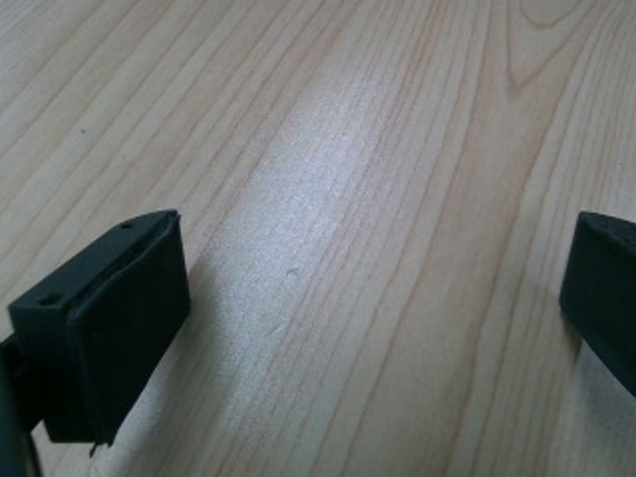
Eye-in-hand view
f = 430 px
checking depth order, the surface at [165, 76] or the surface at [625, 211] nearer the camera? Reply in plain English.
The surface at [625, 211].

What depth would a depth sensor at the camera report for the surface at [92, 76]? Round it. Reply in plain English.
It's 5 inches away.

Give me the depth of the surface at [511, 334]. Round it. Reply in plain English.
About 4 inches.

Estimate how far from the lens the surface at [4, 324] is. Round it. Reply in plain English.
4 inches.

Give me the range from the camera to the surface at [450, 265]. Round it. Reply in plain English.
Maybe 4 inches.

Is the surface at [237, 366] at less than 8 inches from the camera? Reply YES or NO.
YES

